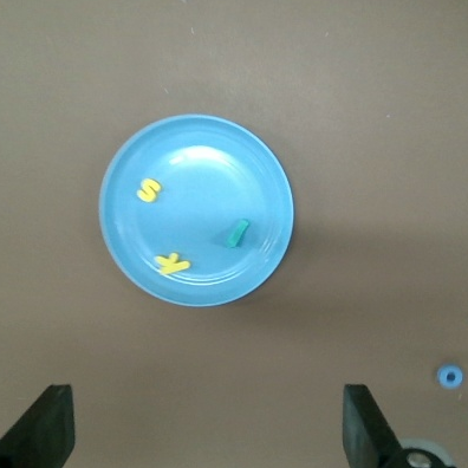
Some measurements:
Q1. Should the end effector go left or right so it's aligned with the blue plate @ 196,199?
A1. left

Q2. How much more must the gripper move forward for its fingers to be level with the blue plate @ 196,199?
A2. 324 millimetres

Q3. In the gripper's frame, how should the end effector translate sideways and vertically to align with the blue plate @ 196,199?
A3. 34 millimetres left, then 58 millimetres up

